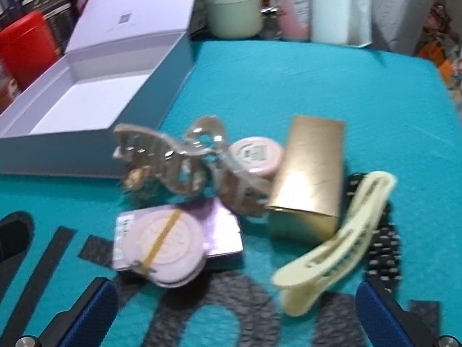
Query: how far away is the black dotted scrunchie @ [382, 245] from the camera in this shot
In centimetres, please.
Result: 16.9 cm
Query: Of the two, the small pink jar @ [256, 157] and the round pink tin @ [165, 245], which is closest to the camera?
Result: the round pink tin
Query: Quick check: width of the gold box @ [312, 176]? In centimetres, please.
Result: 4.5 cm
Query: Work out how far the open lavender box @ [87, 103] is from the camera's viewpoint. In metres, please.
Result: 0.375 m
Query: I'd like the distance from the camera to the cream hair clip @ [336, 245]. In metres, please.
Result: 0.180 m
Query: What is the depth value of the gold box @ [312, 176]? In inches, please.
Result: 7.7 in
